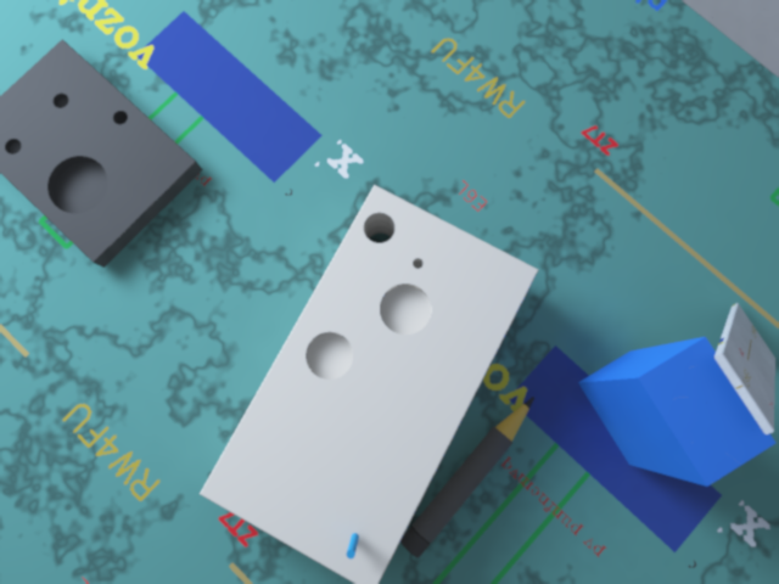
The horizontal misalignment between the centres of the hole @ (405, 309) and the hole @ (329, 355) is 0.050 m.
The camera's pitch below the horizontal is 81°.
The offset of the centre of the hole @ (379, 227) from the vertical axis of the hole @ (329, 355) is 0.078 m.
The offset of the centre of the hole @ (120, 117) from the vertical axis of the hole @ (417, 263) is 0.215 m.
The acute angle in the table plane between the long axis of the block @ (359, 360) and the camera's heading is 29°.
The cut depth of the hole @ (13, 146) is 0.005 m.
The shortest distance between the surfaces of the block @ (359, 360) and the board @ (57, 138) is 0.113 m.
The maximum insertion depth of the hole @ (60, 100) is 0.006 m.
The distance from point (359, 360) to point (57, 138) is 0.244 m.
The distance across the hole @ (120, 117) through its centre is 0.010 m.
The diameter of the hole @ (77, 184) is 0.038 m.
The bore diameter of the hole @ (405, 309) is 0.029 m.
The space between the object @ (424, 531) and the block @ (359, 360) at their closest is 0.004 m.
